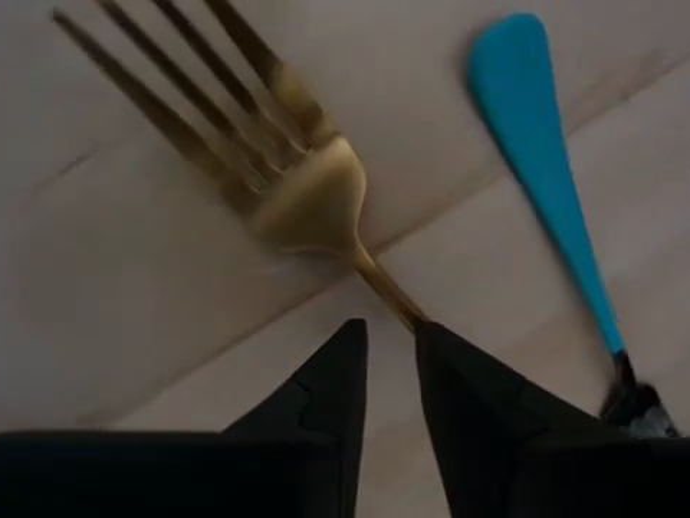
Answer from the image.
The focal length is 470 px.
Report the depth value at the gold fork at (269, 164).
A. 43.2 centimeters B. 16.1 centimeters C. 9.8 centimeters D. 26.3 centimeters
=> C
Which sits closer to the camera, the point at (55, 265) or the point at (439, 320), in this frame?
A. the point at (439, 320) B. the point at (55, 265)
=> B
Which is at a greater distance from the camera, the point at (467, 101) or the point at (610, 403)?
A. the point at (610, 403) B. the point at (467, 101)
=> A
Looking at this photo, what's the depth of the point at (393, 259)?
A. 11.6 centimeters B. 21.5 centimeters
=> A
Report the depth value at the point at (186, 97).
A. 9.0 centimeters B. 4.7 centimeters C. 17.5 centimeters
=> A
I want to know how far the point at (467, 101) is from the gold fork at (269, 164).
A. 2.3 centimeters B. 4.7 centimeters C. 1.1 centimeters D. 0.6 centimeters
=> B
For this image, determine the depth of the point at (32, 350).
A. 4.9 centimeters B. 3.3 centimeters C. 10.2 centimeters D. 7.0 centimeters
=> C
